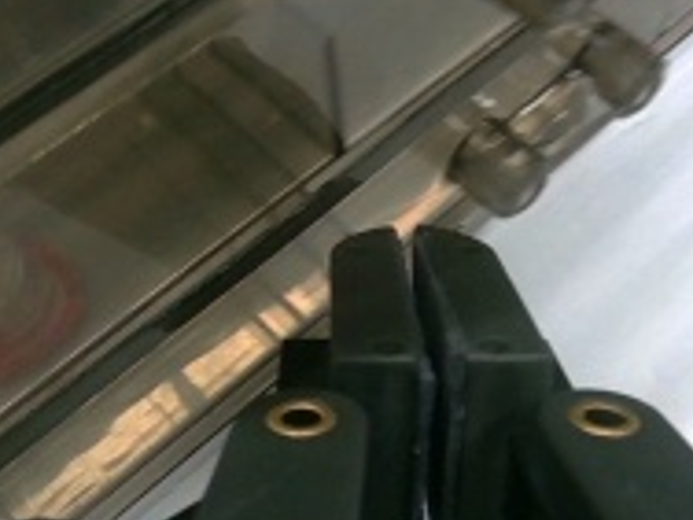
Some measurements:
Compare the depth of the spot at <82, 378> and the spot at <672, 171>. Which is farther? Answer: spot at <672, 171>
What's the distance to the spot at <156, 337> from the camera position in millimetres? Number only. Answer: 81
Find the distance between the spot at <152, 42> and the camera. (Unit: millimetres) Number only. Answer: 62
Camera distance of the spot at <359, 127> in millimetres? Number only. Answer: 87
